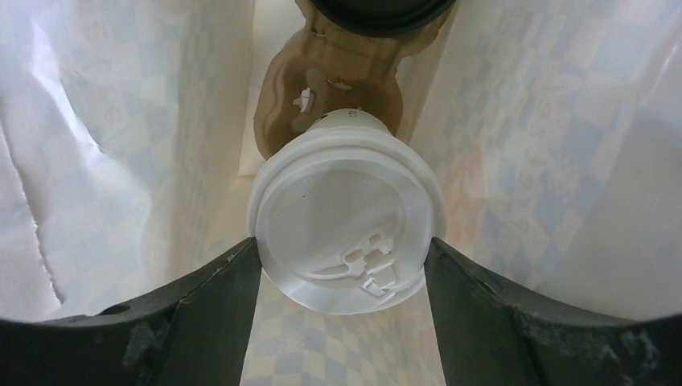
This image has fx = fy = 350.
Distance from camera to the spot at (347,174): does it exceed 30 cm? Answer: nope
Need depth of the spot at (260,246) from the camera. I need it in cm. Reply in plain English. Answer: Maybe 14.3 cm.
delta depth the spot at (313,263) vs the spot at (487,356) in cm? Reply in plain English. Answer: I'd say 6.5 cm.
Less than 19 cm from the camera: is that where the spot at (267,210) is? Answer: yep
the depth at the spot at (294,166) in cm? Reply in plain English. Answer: That's 13.0 cm.
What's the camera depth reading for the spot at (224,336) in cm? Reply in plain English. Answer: 10.3 cm or so.
